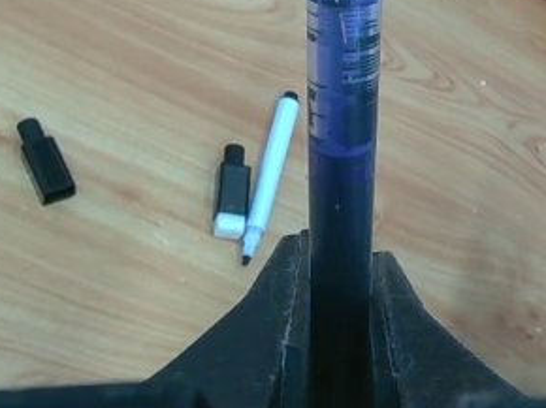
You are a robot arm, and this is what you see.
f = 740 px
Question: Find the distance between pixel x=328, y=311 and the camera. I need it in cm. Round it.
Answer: About 11 centimeters from the camera.

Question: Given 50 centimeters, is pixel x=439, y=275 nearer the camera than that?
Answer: yes

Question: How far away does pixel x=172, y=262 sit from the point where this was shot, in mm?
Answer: 301 millimeters, roughly.

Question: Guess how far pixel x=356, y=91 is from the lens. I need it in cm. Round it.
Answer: 10 centimeters.

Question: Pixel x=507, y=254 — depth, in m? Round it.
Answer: 0.35 meters.

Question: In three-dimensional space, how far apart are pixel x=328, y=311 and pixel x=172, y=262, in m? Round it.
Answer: Looks like 0.20 meters.

